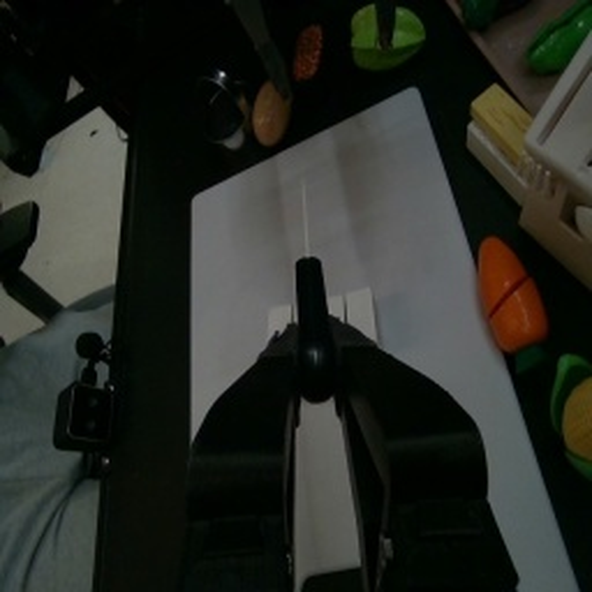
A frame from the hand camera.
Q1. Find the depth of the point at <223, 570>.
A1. About 0.067 m

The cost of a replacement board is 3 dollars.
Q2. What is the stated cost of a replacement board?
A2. The stated cost of a replacement board is 3 dollars.

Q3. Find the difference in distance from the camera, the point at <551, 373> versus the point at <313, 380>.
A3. About 0.128 m

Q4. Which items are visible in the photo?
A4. The photo shows a black gripper holding a dark-handled tool, a white board, an orange carrot-shaped object, a green star-shaped object, a yellow block, and several other items on a dark table.

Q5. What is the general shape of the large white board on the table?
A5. Rectangular with rounded corners

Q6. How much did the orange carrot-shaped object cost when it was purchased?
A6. The purchase price of the orange carrot-shaped object cannot be determined from the photo.

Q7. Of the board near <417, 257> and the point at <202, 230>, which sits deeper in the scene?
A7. The point at <202, 230>

